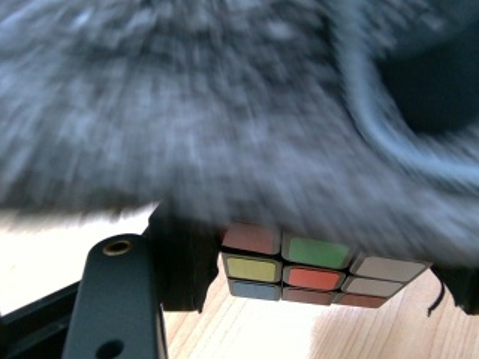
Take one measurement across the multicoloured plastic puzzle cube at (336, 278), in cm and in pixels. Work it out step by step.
Actual size ≈ 5.7 cm
Edges: (224, 256), (399, 291)
Size in the image = √((399 − 224)² + (291 − 256)²) = 178 px
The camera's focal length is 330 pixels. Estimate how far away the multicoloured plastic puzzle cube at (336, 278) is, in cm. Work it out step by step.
Depth = focal length × actual size / size in the image = 330 × 5.7 / 178 = 10.6 cm
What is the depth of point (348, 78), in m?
0.058
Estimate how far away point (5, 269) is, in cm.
25.8
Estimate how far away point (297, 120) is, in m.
0.061
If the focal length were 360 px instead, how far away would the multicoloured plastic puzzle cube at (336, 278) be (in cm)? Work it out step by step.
Depth = focal length × actual size / size in the image = 360 × 5.7 / 178 = 11.5 cm
